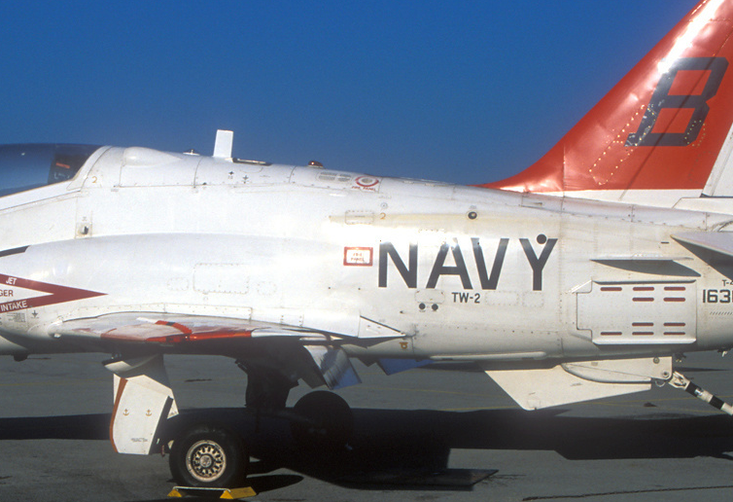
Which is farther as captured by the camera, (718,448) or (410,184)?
(718,448)

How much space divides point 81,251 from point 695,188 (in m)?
6.83

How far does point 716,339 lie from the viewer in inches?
436

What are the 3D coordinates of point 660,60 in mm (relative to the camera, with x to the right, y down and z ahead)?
(3330, -2176, 12344)

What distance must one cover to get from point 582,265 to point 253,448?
497 centimetres

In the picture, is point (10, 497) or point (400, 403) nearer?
point (10, 497)

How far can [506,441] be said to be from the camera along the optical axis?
1431 centimetres

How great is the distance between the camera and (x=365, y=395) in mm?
20423

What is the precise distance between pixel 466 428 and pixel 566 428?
154 centimetres

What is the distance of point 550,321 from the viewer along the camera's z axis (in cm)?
1093

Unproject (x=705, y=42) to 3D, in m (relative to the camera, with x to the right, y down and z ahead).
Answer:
(3.76, -2.34, 12.15)

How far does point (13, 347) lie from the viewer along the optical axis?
1167cm

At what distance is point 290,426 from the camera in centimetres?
1456

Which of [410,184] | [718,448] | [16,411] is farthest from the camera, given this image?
[16,411]

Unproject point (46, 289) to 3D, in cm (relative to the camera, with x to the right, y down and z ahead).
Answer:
(-338, 41, 1053)

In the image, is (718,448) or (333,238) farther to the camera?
(718,448)

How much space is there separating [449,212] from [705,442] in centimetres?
563

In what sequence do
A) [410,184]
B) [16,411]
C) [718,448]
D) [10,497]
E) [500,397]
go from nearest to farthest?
[10,497], [410,184], [718,448], [16,411], [500,397]

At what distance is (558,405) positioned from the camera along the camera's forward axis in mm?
11345

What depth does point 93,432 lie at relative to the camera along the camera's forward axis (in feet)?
47.0

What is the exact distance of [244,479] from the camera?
1027cm

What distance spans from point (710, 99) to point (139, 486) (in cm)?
759

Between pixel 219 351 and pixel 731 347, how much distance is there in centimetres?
528
